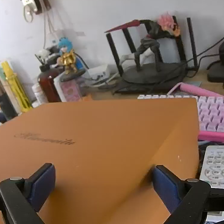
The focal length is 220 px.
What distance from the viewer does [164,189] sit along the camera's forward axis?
0.116 m

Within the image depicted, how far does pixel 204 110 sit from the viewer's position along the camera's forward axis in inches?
16.39

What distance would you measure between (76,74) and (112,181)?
489 mm

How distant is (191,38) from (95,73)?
1.282 ft

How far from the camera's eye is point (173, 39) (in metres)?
0.647

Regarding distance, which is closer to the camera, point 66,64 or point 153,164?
point 153,164

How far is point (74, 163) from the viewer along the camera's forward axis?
0.521ft

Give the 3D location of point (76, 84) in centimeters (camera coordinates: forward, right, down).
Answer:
(61.5, -9.7, -7.5)

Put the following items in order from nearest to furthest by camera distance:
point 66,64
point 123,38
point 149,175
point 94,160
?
point 149,175 → point 94,160 → point 66,64 → point 123,38

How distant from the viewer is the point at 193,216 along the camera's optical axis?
0.067 meters

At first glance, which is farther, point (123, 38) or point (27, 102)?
point (123, 38)

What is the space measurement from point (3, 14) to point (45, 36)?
36.2 cm

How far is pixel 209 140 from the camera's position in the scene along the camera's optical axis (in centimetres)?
36.8

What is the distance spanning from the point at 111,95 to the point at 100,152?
520mm

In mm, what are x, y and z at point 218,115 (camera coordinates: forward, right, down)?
(388, 199, 7)

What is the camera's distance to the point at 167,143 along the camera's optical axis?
163 mm

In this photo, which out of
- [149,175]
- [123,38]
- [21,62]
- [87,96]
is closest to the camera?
[149,175]

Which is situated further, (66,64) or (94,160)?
(66,64)

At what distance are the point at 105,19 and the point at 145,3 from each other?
173 millimetres

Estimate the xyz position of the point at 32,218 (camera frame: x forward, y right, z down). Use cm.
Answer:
(6.5, -2.6, 3.5)

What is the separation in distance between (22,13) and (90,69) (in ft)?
1.562

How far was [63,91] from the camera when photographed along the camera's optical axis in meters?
0.624

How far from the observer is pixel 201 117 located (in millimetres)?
403
